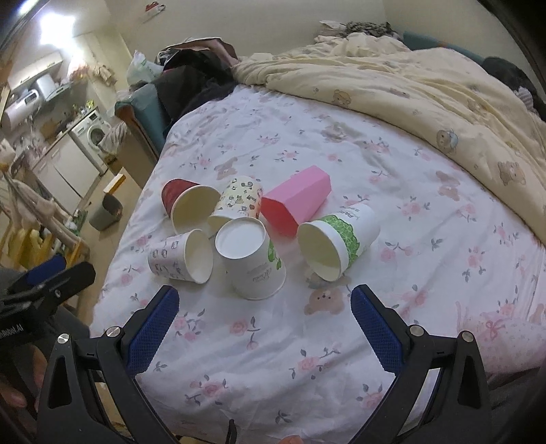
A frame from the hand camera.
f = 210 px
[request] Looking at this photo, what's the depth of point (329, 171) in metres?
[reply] 0.35 metres.
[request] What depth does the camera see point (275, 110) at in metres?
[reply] 0.54 metres.
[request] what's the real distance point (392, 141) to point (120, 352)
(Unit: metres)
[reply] 0.47 metres.
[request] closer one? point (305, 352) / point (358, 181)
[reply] Point (305, 352).
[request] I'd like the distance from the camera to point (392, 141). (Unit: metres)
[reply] 0.34 metres.
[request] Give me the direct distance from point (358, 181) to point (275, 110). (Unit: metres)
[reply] 0.37 metres.
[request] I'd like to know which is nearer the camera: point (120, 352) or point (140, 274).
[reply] Point (120, 352).
